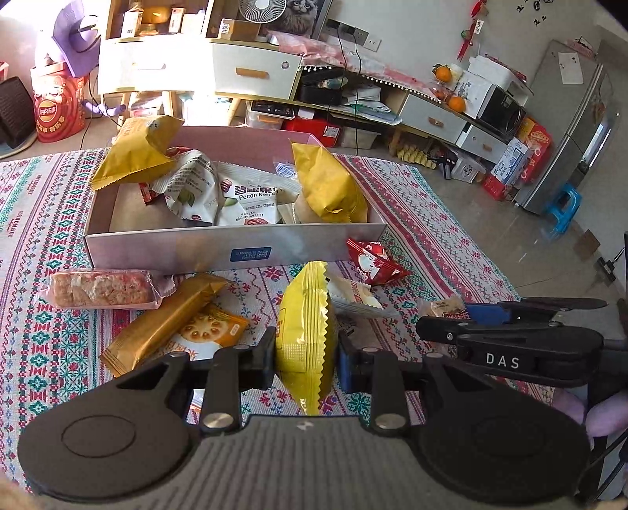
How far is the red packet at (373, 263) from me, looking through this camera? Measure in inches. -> about 9.6 in
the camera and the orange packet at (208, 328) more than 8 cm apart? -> yes
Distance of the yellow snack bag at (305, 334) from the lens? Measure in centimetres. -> about 11.9 cm
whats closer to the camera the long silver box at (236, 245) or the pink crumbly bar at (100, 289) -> the pink crumbly bar
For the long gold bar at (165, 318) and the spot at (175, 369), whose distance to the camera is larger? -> the long gold bar at (165, 318)
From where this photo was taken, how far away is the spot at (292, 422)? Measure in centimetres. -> about 6.0 cm
